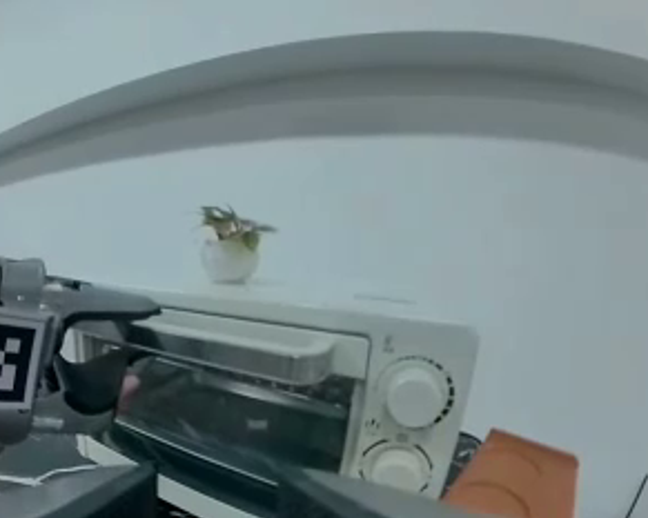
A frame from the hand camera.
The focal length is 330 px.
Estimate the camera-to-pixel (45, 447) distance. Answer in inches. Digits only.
13.0
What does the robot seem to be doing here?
A gripper is positioned near the handle of the appliance, perhaps to open or close its door.
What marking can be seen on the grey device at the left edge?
It has a black and white blocky square pattern, like a printed tracking marker.
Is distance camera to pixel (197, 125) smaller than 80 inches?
Yes.
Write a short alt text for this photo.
A white toaster oven with a small potted plant on top, seen past dark gripper parts against a pale wall.
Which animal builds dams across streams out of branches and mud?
Beavers build dams out of branches and mud.
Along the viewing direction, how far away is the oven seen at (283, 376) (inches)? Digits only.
8.0
